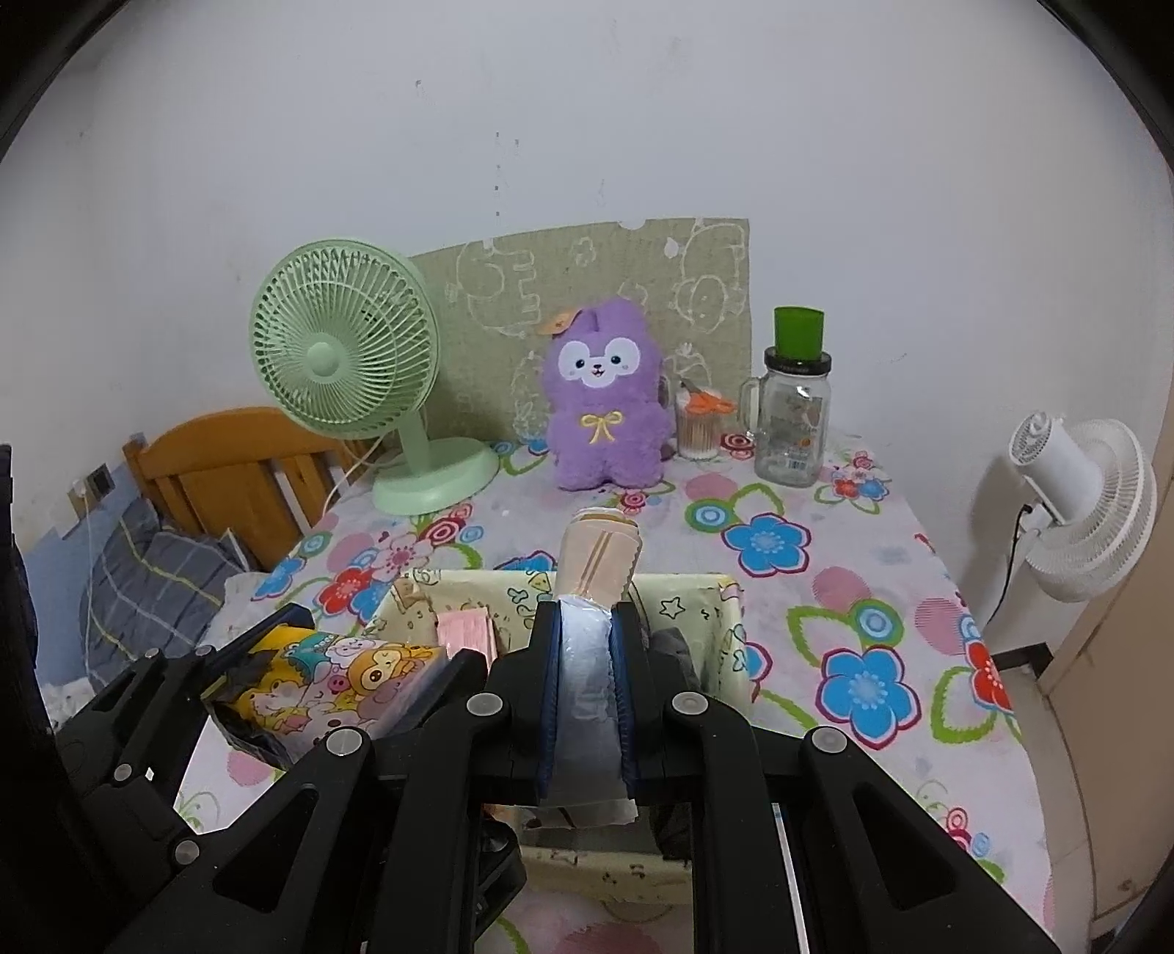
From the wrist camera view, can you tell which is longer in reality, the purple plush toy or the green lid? The purple plush toy.
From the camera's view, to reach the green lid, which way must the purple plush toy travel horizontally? Right.
